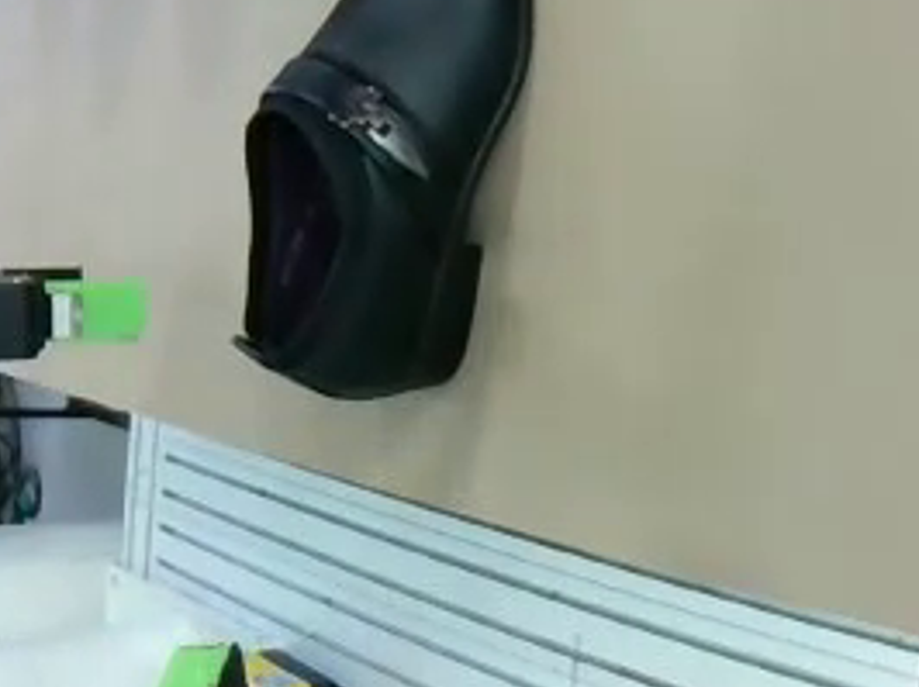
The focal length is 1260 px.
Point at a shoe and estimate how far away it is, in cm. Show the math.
Pixel: (371, 139)
Opposite edges: (275, 80), (501, 130)
Span in the image = √((501 − 275)² + (130 − 80)²) = 231 px
Actual span ≈ 10.3 cm
Distance = focal length × actual span / span in the image = 1260 × 10.3 / 231 = 56.2 cm
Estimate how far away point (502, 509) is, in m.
0.562
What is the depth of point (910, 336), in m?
0.435
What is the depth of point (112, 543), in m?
2.098
